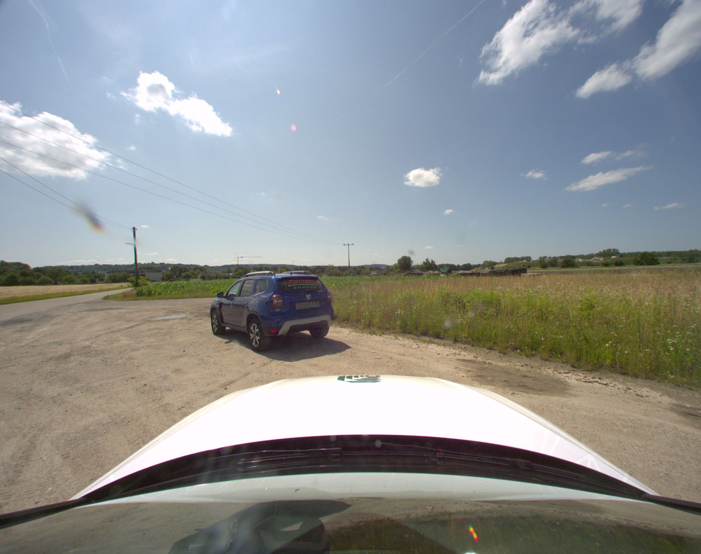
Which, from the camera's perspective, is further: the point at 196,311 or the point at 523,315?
the point at 196,311

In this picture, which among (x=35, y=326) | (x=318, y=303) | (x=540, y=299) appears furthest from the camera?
(x=35, y=326)

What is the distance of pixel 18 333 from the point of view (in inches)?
316

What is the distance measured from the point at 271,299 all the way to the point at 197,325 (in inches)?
202

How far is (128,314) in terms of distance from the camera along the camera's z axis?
39.5 feet

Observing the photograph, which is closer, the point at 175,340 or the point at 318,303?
the point at 318,303

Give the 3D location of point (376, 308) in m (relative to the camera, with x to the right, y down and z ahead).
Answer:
(0.71, 1.11, 8.93)

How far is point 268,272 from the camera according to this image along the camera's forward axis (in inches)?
230

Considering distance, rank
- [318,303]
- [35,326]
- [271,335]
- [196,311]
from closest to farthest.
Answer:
[271,335]
[318,303]
[35,326]
[196,311]

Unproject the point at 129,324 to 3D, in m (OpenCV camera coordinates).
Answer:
(-7.96, 1.71, 9.22)

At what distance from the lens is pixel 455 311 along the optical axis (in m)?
7.00

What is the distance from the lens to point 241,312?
6.29 meters

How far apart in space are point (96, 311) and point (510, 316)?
1829 cm

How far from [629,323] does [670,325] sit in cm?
96

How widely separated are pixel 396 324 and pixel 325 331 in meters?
2.09

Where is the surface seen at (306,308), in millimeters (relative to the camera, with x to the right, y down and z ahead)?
(-1024, 689, 5513)

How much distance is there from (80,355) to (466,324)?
8.54 metres

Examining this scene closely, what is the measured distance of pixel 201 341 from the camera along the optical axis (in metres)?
6.56

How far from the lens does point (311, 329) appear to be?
657 centimetres

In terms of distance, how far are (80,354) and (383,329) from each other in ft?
22.2

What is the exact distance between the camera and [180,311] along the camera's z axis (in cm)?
1272

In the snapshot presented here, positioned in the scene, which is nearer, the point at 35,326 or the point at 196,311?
the point at 35,326

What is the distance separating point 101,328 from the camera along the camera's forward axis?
875cm
